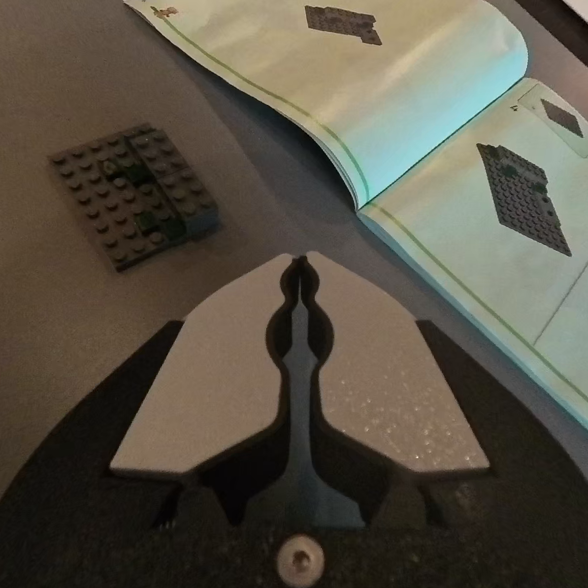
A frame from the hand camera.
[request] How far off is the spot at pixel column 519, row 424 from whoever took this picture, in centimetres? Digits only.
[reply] 7.1
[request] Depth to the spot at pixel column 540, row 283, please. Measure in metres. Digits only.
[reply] 0.194
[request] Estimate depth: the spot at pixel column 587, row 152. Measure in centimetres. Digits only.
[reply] 23.9
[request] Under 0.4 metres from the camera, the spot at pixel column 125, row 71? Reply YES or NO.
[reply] YES
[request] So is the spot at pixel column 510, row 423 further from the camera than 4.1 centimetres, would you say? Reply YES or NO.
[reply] YES
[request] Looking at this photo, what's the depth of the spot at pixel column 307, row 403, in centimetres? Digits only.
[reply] 15.5
